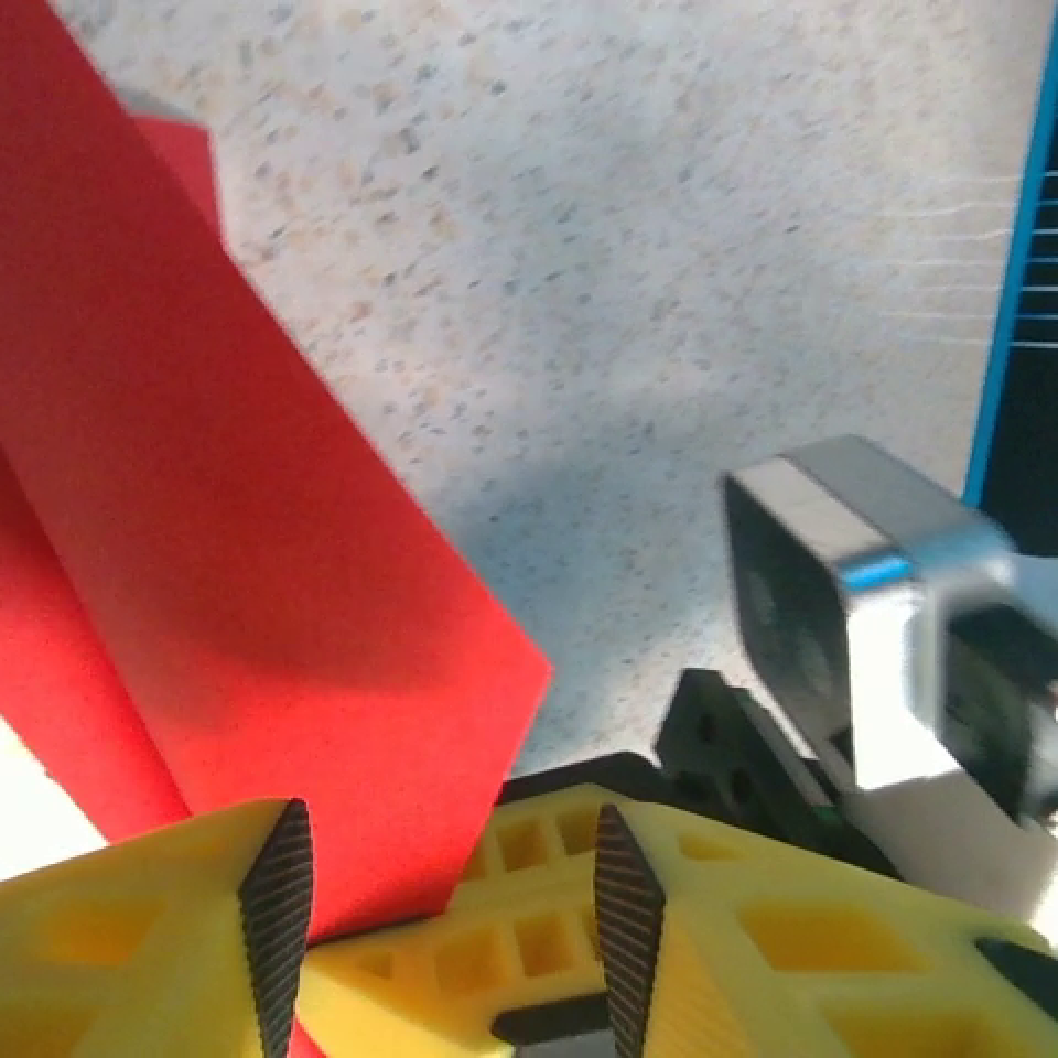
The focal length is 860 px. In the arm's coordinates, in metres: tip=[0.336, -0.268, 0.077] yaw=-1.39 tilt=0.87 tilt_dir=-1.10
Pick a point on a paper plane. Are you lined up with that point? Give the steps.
Paper plane: pixel (177, 552)
Spot straight below the gripper: (258, 738)
Gap right in the picture ≈ -0.006 m
Gap up in the picture ≈ 0.027 m
Picture right, in the arm's axes = (cos(yaw), sin(yaw)) = (cos(-1.39), sin(-1.39)) = (0.180, -0.984)
Picture up, in the arm's axes = (-sin(yaw), cos(yaw)) = (0.984, 0.180)
Move = gap right · picture right + gap up · picture up = -0.006 · (0.180, -0.984) + 0.027 · (0.984, 0.180) = (0.025, 0.011) m
Goal = tip + move = (0.336, -0.268) + (0.025, 0.011) = (0.361, -0.257) m
Length of the move = √(0.025² + 0.011²) = 0.027 m
Lined up (within 0.02 m)? 0.027 ≥ 0.02, so no
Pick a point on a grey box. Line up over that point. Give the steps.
Grey box: pixel (849, 640)
Spot straight below the gripper: (258, 738)
Gap right in the picture ≈ 0.053 m
Gap up in the picture ≈ 0.014 m
Picture right, in the arm's axes = (cos(yaw), sin(yaw)) = (cos(-1.39), sin(-1.39)) = (0.180, -0.984)
Picture up, in the arm's axes = (-sin(yaw), cos(yaw)) = (0.984, 0.180)
Move = gap right · picture right + gap up · picture up = 0.053 · (0.180, -0.984) + 0.014 · (0.984, 0.180) = (0.023, -0.050) m
Goal = tip + move = (0.336, -0.268) + (0.023, -0.050) = (0.359, -0.318) m
Length of the move = √(0.023² + (-0.050)²) = 0.055 m
Already lined up (within 0.02 m)? 0.055 ≥ 0.02, so no
